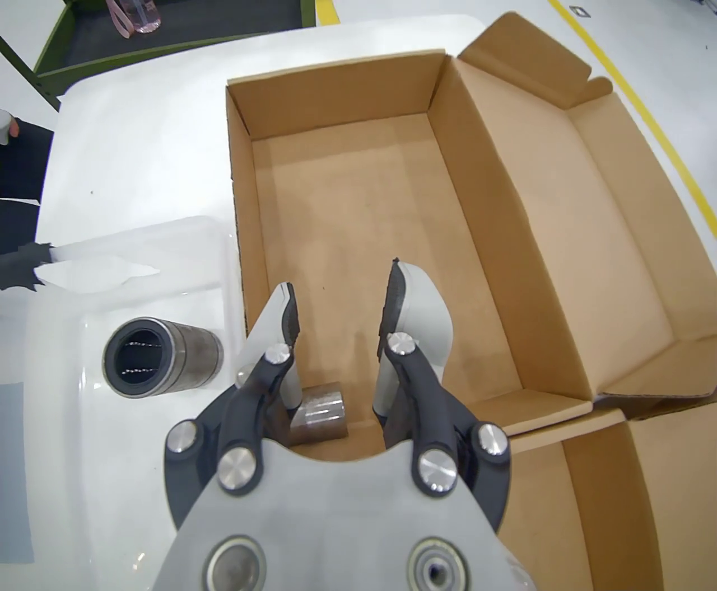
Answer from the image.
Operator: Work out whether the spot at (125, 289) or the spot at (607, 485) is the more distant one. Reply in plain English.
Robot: The spot at (125, 289), it's more distant.
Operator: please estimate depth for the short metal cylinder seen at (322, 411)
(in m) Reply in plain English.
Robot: Roughly 0.184 metres.
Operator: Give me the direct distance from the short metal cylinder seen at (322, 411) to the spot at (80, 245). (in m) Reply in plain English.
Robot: My estimate is 0.186 metres.
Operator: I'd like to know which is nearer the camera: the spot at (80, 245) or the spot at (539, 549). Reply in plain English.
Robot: Looks like the spot at (80, 245).
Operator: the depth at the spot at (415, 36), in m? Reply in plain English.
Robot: The depth is 0.332 metres.
